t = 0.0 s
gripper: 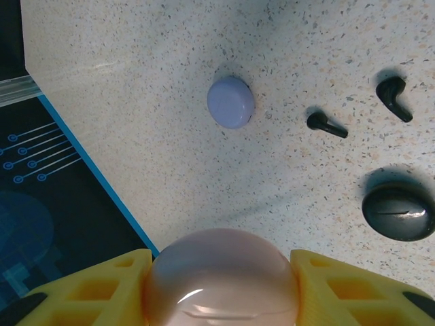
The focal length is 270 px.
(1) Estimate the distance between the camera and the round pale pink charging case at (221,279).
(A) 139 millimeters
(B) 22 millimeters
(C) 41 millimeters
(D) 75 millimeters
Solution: (D) 75 millimeters
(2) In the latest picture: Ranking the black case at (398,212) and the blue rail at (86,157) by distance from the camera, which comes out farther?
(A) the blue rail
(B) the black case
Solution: (A) the blue rail
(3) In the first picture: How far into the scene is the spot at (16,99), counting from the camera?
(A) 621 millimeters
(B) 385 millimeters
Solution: (A) 621 millimeters
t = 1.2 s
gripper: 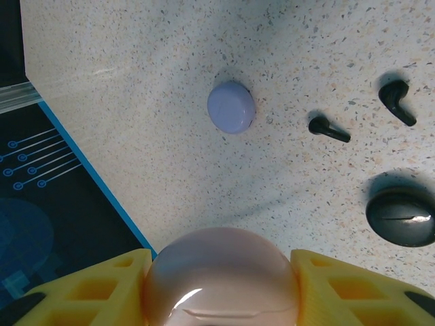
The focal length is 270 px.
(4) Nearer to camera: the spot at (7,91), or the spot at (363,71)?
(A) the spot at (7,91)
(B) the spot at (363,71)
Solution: (B) the spot at (363,71)
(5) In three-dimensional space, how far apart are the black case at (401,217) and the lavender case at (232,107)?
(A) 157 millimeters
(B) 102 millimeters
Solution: (A) 157 millimeters
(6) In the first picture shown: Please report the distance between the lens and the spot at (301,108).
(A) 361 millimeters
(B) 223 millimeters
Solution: (B) 223 millimeters
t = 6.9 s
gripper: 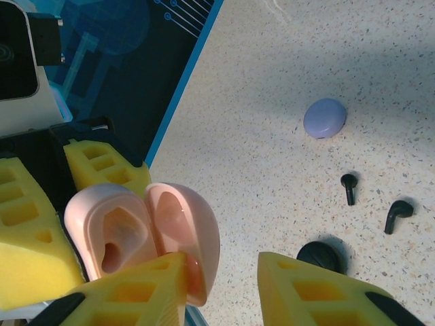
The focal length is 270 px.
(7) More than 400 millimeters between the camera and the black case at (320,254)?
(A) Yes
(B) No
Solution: (B) No
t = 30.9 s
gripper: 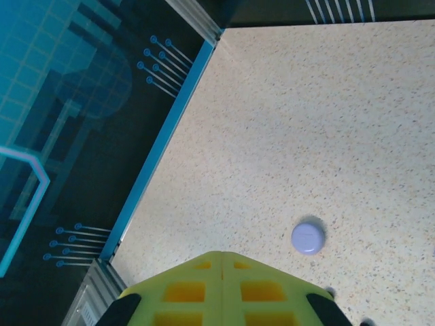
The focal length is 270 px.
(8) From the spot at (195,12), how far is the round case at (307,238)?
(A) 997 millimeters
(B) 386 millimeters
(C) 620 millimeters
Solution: (C) 620 millimeters
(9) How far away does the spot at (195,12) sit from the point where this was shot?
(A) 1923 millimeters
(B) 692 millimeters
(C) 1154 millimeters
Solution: (B) 692 millimeters
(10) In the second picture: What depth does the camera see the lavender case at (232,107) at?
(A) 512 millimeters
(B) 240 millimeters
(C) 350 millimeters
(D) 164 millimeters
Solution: (B) 240 millimeters
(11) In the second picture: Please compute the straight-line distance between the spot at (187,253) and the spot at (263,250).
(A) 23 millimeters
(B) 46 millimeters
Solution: (A) 23 millimeters
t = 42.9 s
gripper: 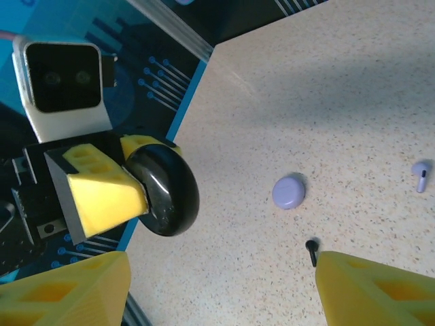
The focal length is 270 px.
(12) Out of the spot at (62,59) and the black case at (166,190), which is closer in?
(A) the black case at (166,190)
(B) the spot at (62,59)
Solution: (A) the black case at (166,190)
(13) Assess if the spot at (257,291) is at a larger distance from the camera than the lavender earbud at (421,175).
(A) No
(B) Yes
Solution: (B) Yes
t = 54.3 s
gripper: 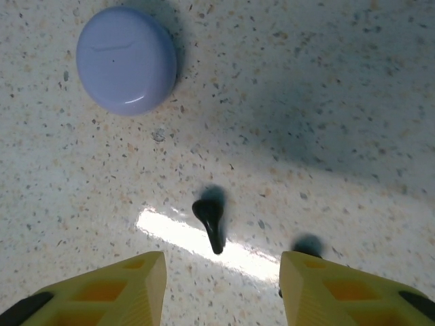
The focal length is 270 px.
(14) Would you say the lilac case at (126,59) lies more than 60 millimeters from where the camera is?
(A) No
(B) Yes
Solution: (B) Yes
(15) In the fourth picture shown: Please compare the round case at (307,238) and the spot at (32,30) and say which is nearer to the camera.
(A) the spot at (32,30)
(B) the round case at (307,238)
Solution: (B) the round case at (307,238)
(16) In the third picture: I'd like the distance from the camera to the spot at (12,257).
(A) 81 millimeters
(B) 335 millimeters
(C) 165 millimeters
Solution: (A) 81 millimeters
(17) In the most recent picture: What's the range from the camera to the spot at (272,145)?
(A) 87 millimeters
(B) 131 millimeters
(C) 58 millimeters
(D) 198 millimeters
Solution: (B) 131 millimeters
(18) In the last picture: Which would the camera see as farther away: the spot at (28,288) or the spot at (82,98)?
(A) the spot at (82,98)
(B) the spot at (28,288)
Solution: (B) the spot at (28,288)
